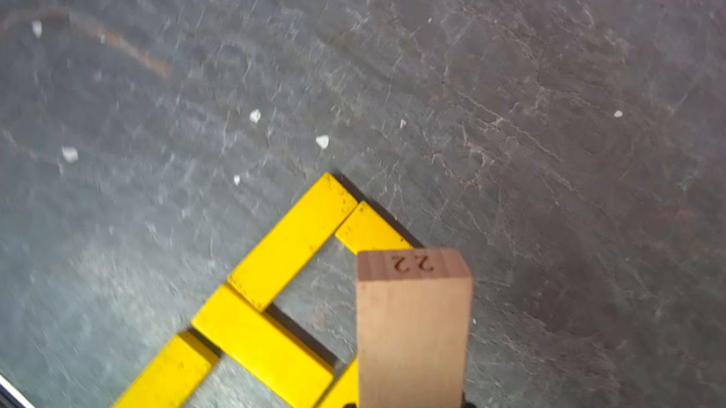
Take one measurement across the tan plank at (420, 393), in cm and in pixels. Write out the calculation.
Physical size ~ 2.5 cm
Edge pixels: (358, 392), (463, 394)
Apparent size = sqrt((463 - 358)**2 + (394 - 392)**2) = 105 px
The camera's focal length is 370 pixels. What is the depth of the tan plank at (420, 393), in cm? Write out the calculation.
Distance from the camera = focal length * physical size / apparent size = 370 * 2.5 / 105 = 8.8 cm
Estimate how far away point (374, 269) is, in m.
0.080
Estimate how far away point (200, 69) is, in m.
0.254
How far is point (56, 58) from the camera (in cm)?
23.8
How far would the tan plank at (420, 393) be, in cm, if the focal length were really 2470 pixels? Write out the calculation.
Distance from the camera = focal length * physical size / apparent size = 2470 * 2.5 / 105 = 58.8 cm
